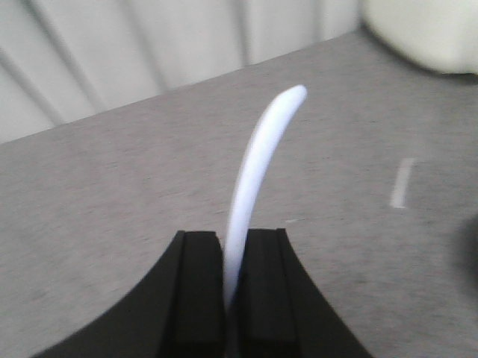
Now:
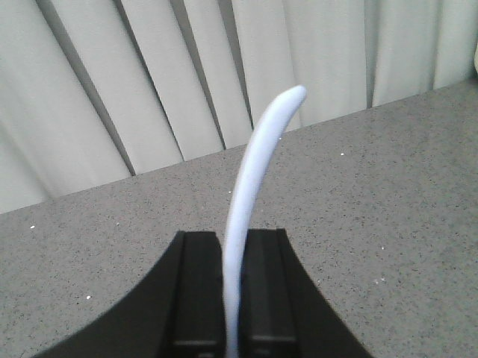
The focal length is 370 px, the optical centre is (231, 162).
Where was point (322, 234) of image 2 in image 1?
hidden
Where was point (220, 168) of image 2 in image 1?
[54, 157]
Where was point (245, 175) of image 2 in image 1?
moved
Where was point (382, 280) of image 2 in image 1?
hidden
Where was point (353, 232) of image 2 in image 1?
hidden
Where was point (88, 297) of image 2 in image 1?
out of view
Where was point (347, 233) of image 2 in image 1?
hidden
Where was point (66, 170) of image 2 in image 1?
out of view
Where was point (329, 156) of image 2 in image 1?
[196, 139]
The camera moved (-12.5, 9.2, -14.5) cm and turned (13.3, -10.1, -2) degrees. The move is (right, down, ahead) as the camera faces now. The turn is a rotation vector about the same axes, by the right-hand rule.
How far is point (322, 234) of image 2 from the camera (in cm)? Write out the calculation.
Same point in image 1: hidden, so can't triangulate
Depth by eye ≈ 49.7 cm
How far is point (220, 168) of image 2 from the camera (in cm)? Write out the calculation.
Same point in image 1: (54, 157)
Lens distortion: small
Without the rotation = (54, 157) rotated by (-13.3, 10.1, 2) degrees = (125, 237)
Disparity in x = 125 - 220 = -95 px
Pixels from centre = 125 - 231 = -106 px
Depth = (focal length × move right - pixels from centre × move ahead) / disparity = (370 × (-12.5) - (-106) × (-14.5)) / (-95) = (-4625 - 1537) / (-95) = -6162 / (-95) = 64.9 cm
